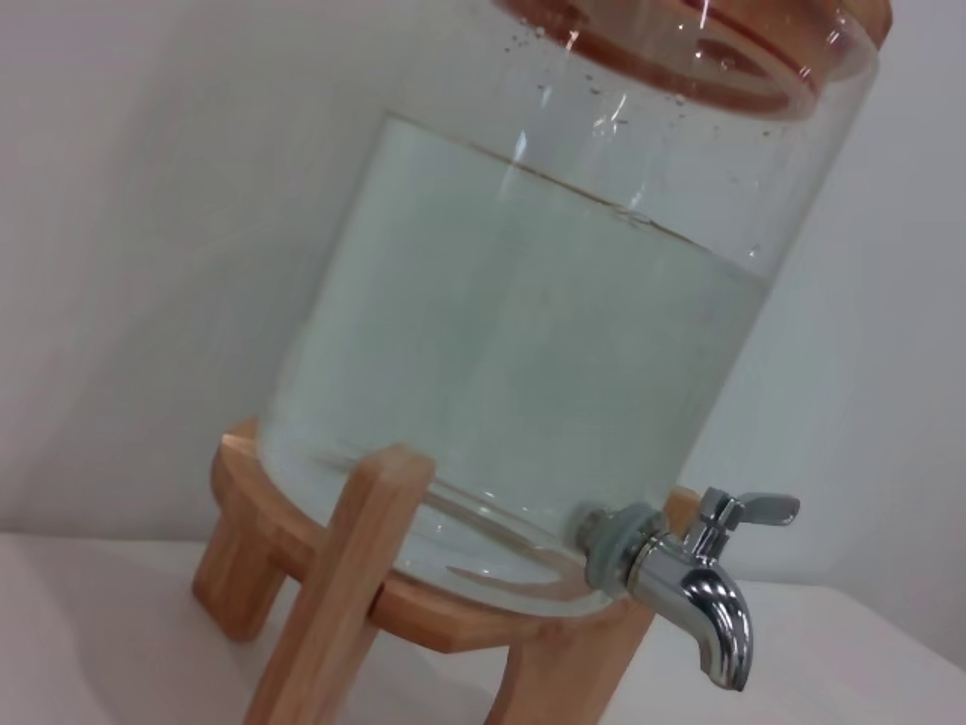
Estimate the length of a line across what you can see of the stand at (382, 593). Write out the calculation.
Real span ≈ 19.4 cm
Edge pixels: (199, 564), (642, 636)
Span in pixels = √((642 - 199)² + (636 - 564)²) = 449 px
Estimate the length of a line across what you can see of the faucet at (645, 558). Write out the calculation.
Real span ≈ 5.0 cm
Edge pixels: (577, 538), (736, 586)
Span in pixels = √((736 - 577)² + (586 - 538)²) = 166 px
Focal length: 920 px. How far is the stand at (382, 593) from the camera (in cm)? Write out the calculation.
Distance = focal length · real span / span in pixels = 920 · 19.4 / 449 = 39.8 cm
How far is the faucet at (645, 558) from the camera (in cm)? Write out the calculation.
Distance = focal length · real span / span in pixels = 920 · 5.0 / 166 = 27.7 cm
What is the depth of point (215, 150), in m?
0.385
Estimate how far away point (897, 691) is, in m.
0.684
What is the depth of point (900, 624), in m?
0.960
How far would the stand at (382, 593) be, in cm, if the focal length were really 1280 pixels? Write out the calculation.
Distance = focal length · real span / span in pixels = 1280 · 19.4 / 449 = 55.3 cm
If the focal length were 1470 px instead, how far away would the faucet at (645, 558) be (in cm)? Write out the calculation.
Distance = focal length · real span / span in pixels = 1470 · 5.0 / 166 = 44.3 cm
